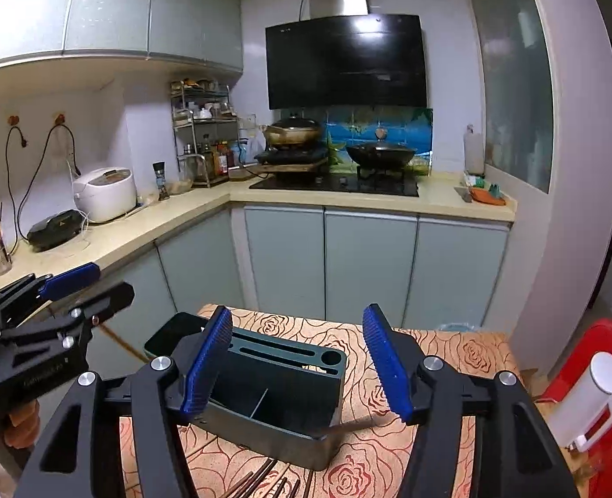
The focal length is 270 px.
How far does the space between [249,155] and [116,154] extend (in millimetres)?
795

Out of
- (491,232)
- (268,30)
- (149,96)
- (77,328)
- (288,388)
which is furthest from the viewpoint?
(268,30)

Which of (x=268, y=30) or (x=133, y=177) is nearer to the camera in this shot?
(x=133, y=177)

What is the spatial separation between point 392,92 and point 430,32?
1.559 ft

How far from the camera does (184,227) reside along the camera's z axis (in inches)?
36.84

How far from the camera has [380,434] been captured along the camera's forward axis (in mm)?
295

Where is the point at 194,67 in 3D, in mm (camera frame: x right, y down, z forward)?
(-568, -935, 1073)

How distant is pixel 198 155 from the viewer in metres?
1.228

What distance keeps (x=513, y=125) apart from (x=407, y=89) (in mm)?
566

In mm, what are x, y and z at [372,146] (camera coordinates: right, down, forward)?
(273, -414, 1024)

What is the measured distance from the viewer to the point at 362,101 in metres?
1.208

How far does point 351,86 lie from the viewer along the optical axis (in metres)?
1.189

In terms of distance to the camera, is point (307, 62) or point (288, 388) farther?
point (307, 62)

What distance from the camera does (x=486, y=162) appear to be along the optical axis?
3.738 feet

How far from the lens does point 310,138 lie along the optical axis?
46.76 inches

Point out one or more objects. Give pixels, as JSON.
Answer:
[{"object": "dark chopstick", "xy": [353, 427]}, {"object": "white jug", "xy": [594, 400]}]

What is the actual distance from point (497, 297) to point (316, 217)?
831mm

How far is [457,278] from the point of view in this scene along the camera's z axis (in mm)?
972
